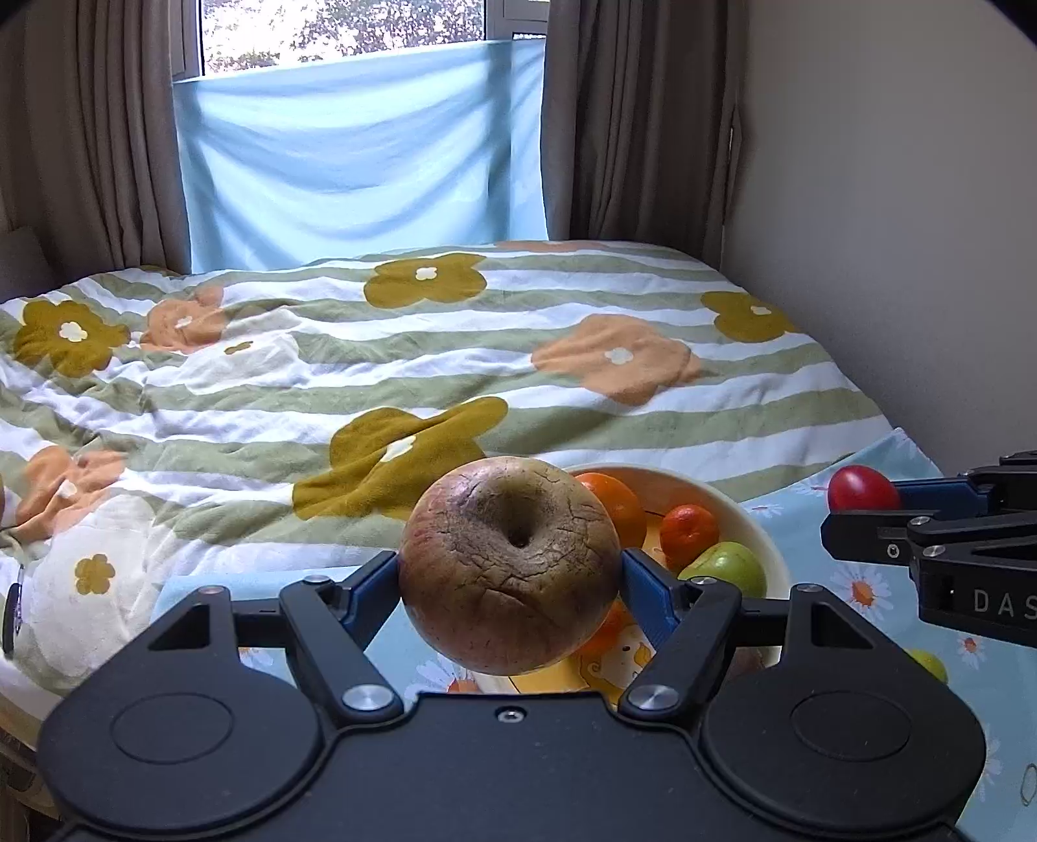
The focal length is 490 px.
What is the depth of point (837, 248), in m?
0.862
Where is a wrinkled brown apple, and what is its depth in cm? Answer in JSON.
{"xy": [509, 563], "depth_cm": 12.2}
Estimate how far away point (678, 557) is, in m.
0.281
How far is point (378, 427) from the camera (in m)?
0.675
